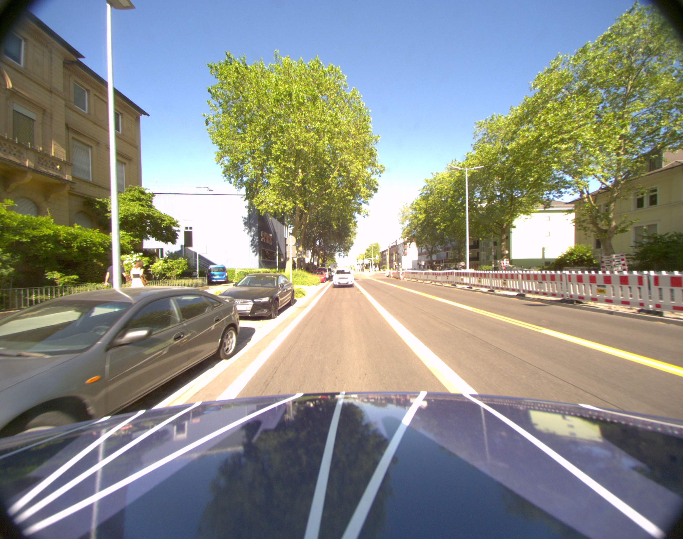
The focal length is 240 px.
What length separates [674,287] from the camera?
5634 mm

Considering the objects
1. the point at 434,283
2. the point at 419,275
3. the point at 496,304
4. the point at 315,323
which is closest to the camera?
the point at 315,323

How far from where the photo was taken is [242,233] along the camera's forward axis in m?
34.3

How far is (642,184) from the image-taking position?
23.4 m

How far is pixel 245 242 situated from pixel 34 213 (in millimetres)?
24125

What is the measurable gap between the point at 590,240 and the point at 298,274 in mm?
35909

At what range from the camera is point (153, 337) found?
3260mm

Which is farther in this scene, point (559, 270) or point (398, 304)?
point (559, 270)

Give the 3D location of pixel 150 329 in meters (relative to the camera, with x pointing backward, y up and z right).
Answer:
(-3.26, -0.77, -2.61)

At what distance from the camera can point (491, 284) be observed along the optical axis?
12710 mm

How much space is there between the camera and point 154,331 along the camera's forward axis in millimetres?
3246

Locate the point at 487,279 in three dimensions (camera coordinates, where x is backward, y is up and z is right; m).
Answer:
(-13.09, -0.39, 7.88)

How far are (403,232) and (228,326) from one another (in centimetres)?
5878

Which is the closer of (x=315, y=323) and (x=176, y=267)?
(x=315, y=323)

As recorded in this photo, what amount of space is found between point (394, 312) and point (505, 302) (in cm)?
538

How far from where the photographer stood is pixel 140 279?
336 inches

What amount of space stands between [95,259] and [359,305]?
11978mm

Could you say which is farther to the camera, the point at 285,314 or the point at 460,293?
the point at 460,293

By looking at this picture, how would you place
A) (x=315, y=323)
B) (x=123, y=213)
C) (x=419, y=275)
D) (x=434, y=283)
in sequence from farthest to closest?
(x=419, y=275)
(x=434, y=283)
(x=123, y=213)
(x=315, y=323)

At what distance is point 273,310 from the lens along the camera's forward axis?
7.69 m

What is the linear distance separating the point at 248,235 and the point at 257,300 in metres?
29.9

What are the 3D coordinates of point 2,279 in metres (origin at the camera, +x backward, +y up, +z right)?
(-6.48, -0.19, -9.19)

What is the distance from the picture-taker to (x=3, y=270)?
6.60m
